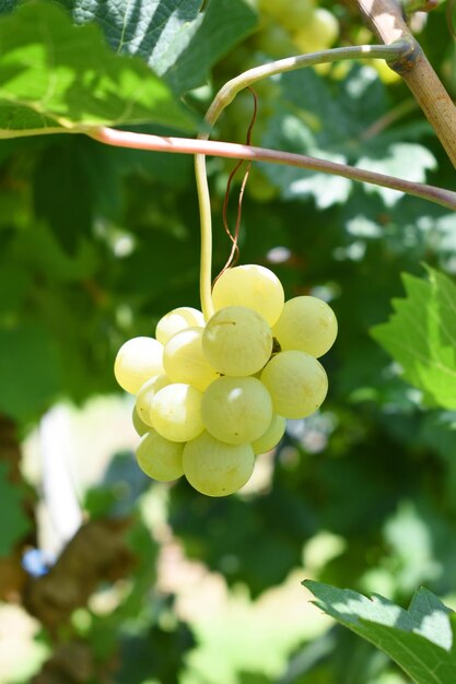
From the image, the width of the green grape near (217, 464) is estimated at 20 mm.
Taking its longest dimension, the bunch of grapes near (226, 380) measures about 67 mm.
The camera is separated from the green grape near (217, 464) by 406 mm.
